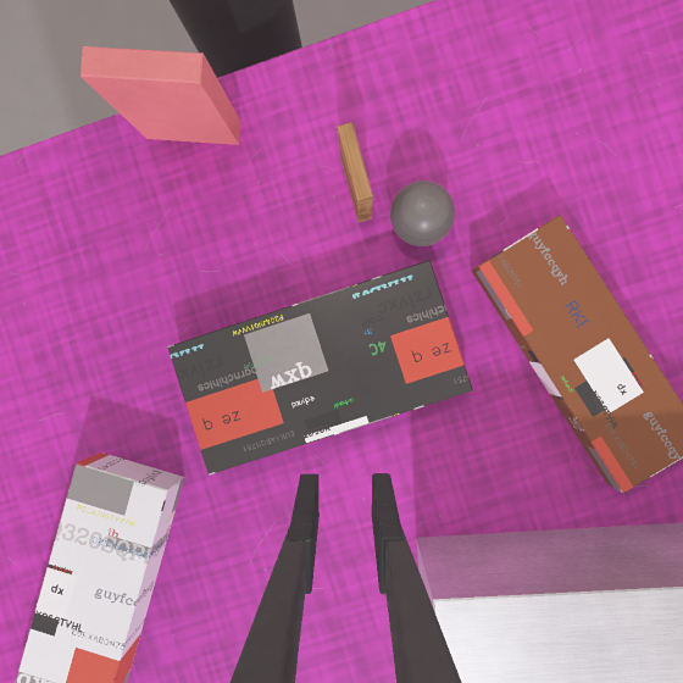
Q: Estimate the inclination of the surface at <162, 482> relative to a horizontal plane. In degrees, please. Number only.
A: 89
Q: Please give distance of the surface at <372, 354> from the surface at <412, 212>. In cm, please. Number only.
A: 9
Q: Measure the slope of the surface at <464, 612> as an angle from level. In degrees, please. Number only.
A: 0
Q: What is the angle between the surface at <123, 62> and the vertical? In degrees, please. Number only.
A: 90
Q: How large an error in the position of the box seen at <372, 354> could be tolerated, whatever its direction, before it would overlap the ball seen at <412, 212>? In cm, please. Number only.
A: 1
